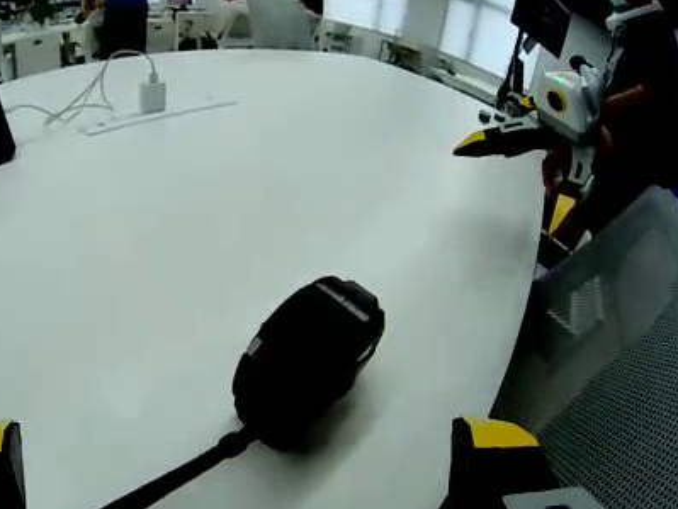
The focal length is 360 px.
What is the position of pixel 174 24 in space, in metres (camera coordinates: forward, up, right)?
(2.749, 2.283, -1.482)

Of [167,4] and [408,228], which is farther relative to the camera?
[167,4]

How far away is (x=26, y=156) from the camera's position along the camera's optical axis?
1.095ft

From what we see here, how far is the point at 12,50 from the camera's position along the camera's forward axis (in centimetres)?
160.4

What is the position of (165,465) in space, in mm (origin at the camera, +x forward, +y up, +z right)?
(155, -116, -87)

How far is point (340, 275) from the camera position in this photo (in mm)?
318

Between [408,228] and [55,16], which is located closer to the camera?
[408,228]

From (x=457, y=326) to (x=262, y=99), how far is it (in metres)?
0.611

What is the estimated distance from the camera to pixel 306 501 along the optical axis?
165mm

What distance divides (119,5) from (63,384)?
310.8 cm

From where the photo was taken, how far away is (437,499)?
0.599ft

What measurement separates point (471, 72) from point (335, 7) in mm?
2509

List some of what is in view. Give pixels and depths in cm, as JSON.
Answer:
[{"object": "strap", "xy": [140, 508], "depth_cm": 13.0}, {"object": "tape measure", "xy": [306, 353], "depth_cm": 15.4}]

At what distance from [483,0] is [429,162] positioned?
5.249 meters

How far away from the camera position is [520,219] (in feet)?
1.793

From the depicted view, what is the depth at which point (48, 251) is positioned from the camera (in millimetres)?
235

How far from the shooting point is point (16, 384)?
147mm

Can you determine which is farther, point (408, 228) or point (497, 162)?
point (497, 162)
